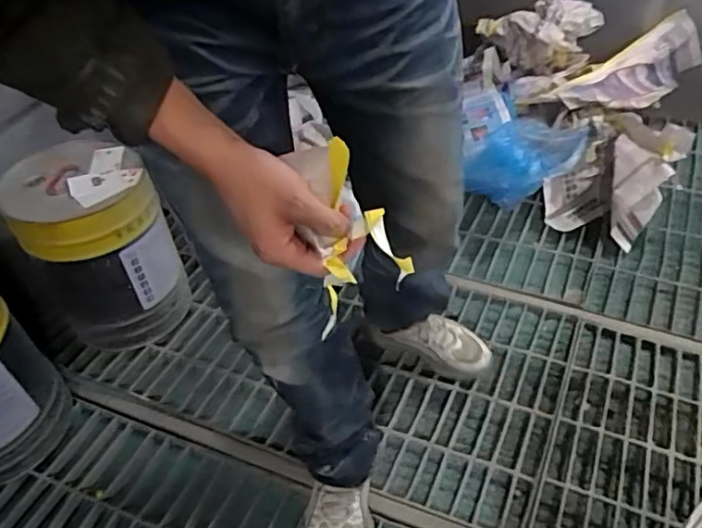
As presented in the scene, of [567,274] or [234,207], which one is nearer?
[234,207]

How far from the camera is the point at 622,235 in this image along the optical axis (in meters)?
1.38

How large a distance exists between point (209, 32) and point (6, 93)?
1.00 metres

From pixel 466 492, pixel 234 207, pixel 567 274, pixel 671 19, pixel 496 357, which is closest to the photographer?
pixel 234 207

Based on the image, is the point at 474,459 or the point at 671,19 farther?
the point at 671,19

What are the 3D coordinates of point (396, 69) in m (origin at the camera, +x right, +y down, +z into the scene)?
(0.045, -0.188, 0.599)

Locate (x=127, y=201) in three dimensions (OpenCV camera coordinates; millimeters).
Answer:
(-384, -104, 1053)

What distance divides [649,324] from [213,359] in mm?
907

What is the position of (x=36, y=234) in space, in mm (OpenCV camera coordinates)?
(-533, -46, 1040)

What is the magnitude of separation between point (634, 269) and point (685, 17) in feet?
2.43

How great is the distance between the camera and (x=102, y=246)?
1048 mm

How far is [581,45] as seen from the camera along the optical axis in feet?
5.39

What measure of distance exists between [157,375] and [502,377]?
67.5 centimetres

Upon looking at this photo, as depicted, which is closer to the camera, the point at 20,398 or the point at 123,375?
the point at 20,398

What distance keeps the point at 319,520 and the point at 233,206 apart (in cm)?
62.0

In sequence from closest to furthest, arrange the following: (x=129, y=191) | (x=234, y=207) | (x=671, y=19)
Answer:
(x=234, y=207) → (x=129, y=191) → (x=671, y=19)

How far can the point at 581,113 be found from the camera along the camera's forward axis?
1494mm

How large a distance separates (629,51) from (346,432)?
133.3cm

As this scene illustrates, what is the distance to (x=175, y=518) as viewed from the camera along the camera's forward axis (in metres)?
0.96

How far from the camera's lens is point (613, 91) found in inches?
62.70

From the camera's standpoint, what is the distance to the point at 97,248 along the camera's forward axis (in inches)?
41.12

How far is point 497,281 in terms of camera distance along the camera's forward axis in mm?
1330

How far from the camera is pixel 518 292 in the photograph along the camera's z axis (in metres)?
1.29
